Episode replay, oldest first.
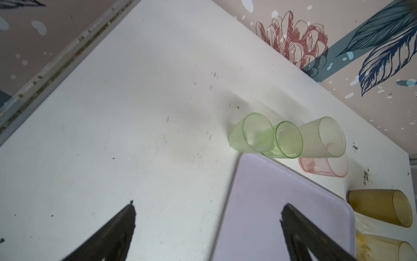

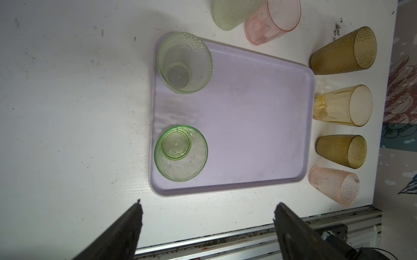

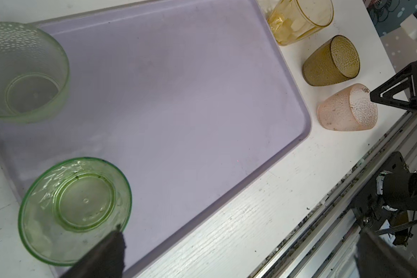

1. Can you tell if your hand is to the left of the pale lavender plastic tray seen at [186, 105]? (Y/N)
N
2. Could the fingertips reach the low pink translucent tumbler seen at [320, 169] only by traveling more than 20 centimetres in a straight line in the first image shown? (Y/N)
Y
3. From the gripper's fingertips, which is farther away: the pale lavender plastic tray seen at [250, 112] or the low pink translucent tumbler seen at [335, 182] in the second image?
the low pink translucent tumbler
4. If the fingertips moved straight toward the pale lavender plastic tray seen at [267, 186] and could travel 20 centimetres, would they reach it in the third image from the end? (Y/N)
N
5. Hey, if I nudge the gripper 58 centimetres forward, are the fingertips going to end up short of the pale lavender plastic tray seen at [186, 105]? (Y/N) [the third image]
N
